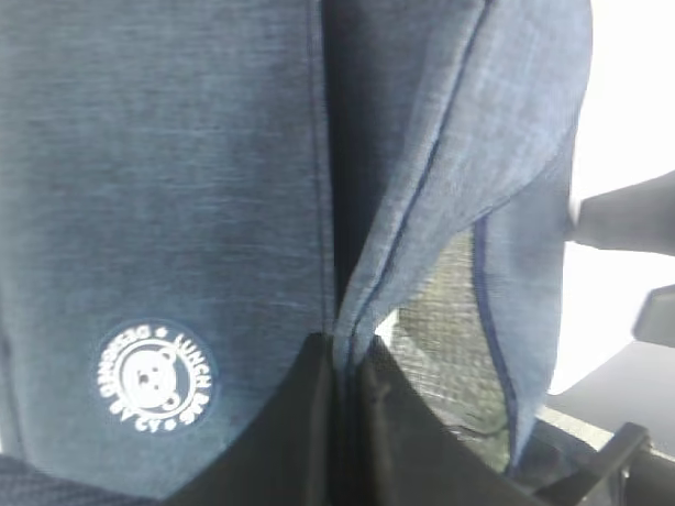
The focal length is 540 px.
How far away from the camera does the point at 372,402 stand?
90 millimetres

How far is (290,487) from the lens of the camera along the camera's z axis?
6.6 cm

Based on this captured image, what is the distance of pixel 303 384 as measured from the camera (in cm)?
9.5

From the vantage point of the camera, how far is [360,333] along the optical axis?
105 millimetres

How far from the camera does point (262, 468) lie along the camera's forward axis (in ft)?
0.234

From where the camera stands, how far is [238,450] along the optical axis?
0.076 metres

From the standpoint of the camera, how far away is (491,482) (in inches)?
2.69

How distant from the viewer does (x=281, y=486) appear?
67 millimetres
